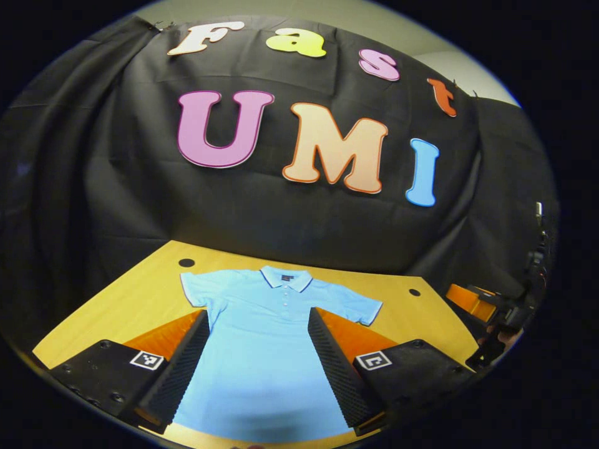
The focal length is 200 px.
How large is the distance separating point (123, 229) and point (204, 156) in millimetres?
471

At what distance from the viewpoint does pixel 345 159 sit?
0.583 m

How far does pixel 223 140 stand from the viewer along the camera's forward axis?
53.6 cm

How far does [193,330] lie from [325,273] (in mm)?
594

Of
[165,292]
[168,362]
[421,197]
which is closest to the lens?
[168,362]

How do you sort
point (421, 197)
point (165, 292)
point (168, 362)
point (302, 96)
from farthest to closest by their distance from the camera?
point (421, 197) > point (302, 96) > point (165, 292) > point (168, 362)

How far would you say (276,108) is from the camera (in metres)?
0.518

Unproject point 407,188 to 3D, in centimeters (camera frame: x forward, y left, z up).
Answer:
(63.0, -39.0, 14.6)

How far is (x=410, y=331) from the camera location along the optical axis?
16.06 inches

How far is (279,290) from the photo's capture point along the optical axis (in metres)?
0.507

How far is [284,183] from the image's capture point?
0.596 m

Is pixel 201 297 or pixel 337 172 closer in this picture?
pixel 201 297

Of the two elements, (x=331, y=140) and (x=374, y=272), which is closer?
(x=331, y=140)

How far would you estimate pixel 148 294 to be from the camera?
354mm

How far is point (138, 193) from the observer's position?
1.814ft

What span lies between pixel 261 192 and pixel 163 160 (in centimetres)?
37.1

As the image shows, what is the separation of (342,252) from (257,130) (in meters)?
0.531

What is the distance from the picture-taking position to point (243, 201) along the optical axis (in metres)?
0.604

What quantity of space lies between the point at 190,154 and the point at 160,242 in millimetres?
386

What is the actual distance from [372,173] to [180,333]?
2.155 ft

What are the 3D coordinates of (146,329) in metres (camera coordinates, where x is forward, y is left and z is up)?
(0.256, 0.293, -0.243)

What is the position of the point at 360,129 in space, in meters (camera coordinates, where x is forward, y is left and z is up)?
(0.557, -0.212, 0.343)

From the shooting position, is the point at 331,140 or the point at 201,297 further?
the point at 331,140
